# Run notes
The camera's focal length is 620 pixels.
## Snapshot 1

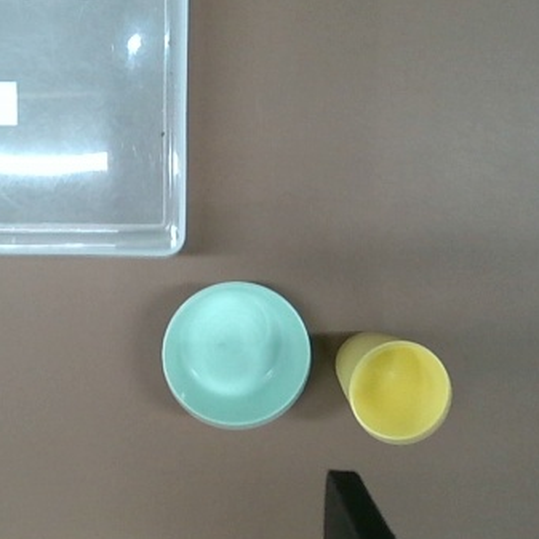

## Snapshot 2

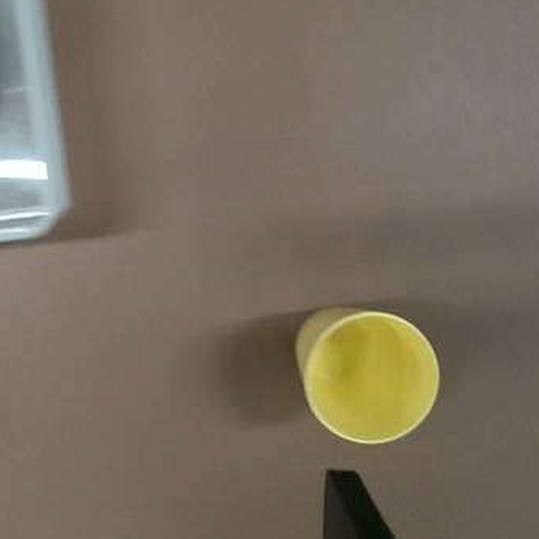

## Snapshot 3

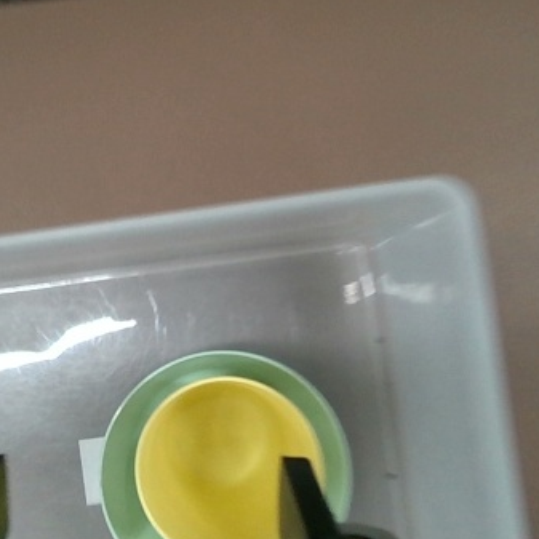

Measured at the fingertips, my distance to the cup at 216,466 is 17.7 cm.
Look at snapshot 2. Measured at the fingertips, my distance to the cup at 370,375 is 26.8 cm.
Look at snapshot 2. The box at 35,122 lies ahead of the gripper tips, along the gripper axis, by 26.0 cm.
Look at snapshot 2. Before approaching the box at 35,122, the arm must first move 8.7 cm left and 14.0 cm up.
